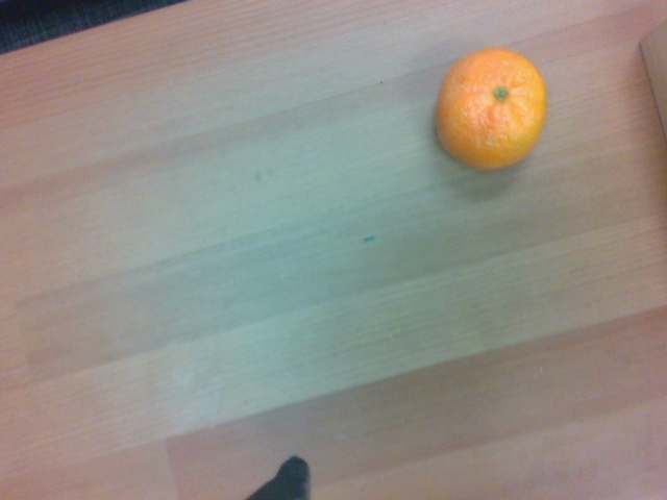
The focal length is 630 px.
Estimate the real-world distance between point x=549, y=34 and the tangerine seen at x=491, y=109. (in millimetres) No need to be exact.
~77 mm.
How far does the camera sit from the tangerine seen at x=491, y=109? (in millimetres) No need to be exact.
~286 mm.
From the camera, how far is point x=319, y=342? (in millimetres) No need to be exact.
~326 mm.
What distance is point x=188, y=183 from the camera at? (in millimetres) No need to be exact.
~333 mm.
Guess how far point x=592, y=211 is from the lens. (in millimetres) No need to be exact.
~326 mm.
What's the range from the camera to point x=549, y=34? (in millimetres) No need to be exact.
~330 mm.
